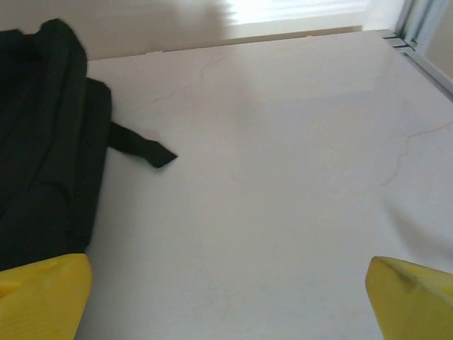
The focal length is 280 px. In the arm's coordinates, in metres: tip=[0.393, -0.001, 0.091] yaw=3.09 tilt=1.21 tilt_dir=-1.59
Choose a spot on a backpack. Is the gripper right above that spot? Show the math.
Backpack: at (42, 142)
Where the gripper would land: (237, 329)
Gap right in the image ≈ -0.123 m
Gap up in the image ≈ 0.094 m
Image right, in the arm's axes = (cos(yaw), sin(yaw)) = (cos(3.09), sin(3.09)) = (-0.999, 0.052)
Image up, in the arm's axes = (-sin(yaw), cos(yaw)) = (-0.052, -0.999)
Move = gap right × image right + gap up × image up = -0.123 × (-0.999, 0.052) + 0.094 × (-0.052, -0.999) = (0.118, -0.100) m
Goal = tip + move = (0.393, -0.001) + (0.118, -0.100) = (0.511, -0.101) m
Distance to move = √(0.118² + (-0.100)²) = 0.155 m
Lined up (within 0.02 m)? 0.155 ≥ 0.02, so no
